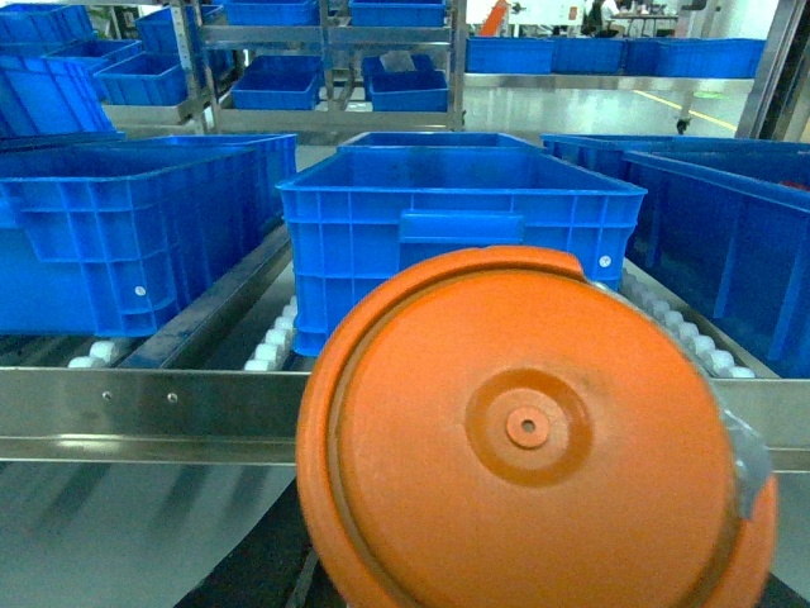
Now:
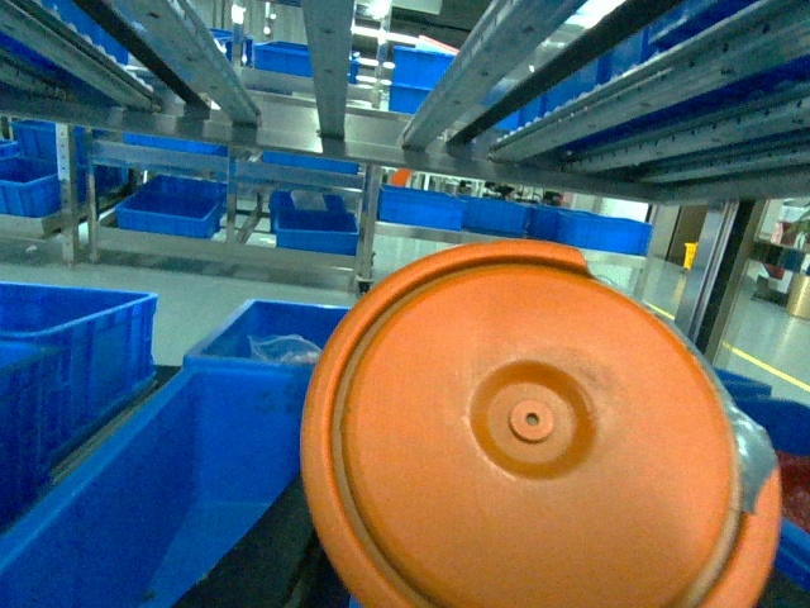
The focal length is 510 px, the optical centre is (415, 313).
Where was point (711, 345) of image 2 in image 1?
[777, 131]
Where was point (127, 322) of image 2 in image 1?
[280, 152]
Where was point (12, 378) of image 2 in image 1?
[238, 163]
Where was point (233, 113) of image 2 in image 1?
out of view
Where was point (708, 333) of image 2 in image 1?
[774, 120]
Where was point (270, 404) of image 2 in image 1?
[396, 176]
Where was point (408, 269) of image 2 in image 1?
moved
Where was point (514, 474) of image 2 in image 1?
moved
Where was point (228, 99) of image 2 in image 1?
out of view
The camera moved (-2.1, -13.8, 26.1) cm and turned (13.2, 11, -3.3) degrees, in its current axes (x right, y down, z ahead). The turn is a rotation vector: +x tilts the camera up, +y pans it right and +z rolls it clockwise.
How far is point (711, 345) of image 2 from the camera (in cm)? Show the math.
In image 1: (777, 131)
Lens distortion: small
Corrected for the turn = (777, 131) rotated by (-13.2, -11, 3.3) degrees = (639, 283)
Parallax in x = 639 - 711 = -72 px
Pixels from centre = 639 - 415 = 224 px
Depth = (focal length × move right - pixels from centre × move ahead) / parallax = (510 × (-2.1) - 224 × 26.1) / (-72) = (-1071 - 5846.4) / (-72) = -6917.4 / (-72) = 96.1 cm
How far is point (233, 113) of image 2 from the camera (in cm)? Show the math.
In image 1: out of view, so can't triangulate
Depth ≈ 78.3 cm
